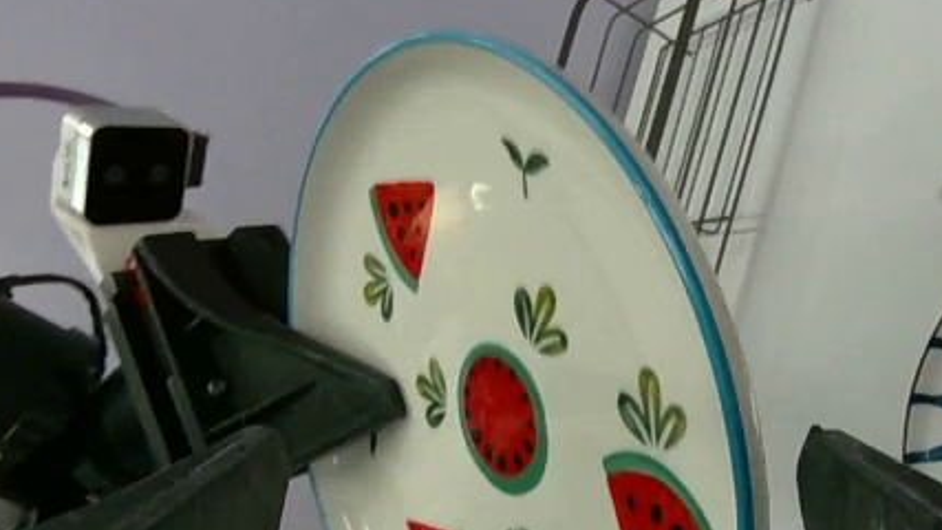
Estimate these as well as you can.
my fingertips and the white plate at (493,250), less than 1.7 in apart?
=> no
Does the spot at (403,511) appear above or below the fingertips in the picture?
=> below
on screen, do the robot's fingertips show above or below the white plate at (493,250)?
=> below
